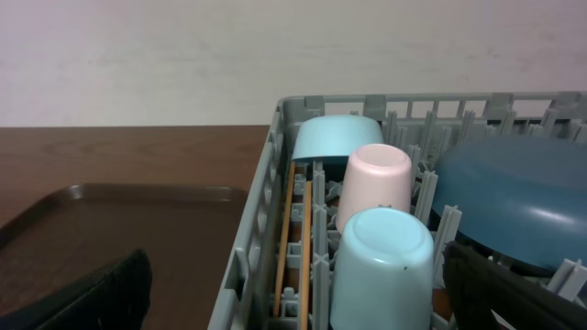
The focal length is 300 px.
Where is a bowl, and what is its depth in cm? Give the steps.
Position in the image: (335, 137)
Edge pixels: (296, 139), (382, 139)
Size in pixels = 382 - 296 = 86 px
Actual size: about 9.9 cm
Depth = focal length * actual size / size in pixels = 300 * 9.9 / 86 = 34.5 cm
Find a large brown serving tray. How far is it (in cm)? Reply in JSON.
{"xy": [111, 220], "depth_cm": 38.0}
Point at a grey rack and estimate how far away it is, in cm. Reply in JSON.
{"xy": [252, 230], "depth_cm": 22.2}
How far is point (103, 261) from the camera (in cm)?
32.0
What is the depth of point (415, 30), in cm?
51.7
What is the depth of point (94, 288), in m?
0.07
